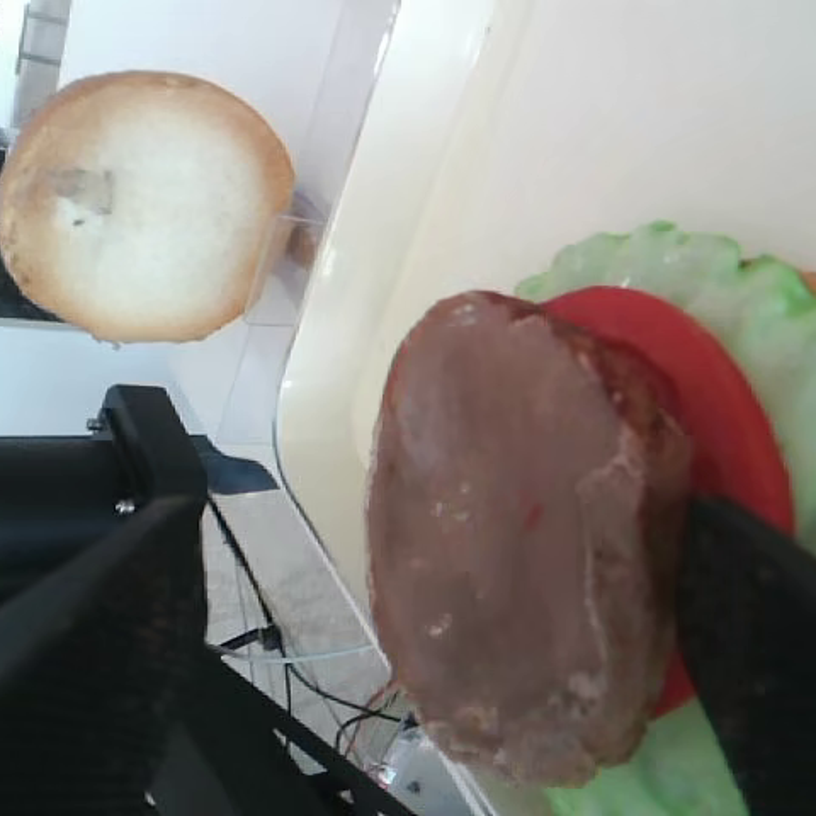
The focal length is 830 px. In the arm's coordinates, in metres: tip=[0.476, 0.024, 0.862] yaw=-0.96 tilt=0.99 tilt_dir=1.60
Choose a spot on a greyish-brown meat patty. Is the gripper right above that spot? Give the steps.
Greyish-brown meat patty: pixel (531, 463)
Spot straight below the gripper: (469, 548)
Offset right in the image ≈ 0.012 m
Offset up in the image ≈ 0.012 m
Image right, in the arm's axes = (cos(yaw), sin(yaw)) = (cos(-0.96), sin(-0.96)) = (0.574, -0.819)
Image up, in the arm's axes = (-sin(yaw), cos(yaw)) = (0.819, 0.574)
Move = offset right * image right + offset up * image up = 0.012 * (0.574, -0.819) + 0.012 * (0.819, 0.574) = (0.017, -0.003) m
New position = tip + move = (0.476, 0.024) + (0.017, -0.003) = (0.493, 0.021) m
Length of the move = sqrt(0.017^2 + (-0.003)^2) = 0.017 m
Lined up (within 0.02 m)? 0.017 < 0.02, so yes
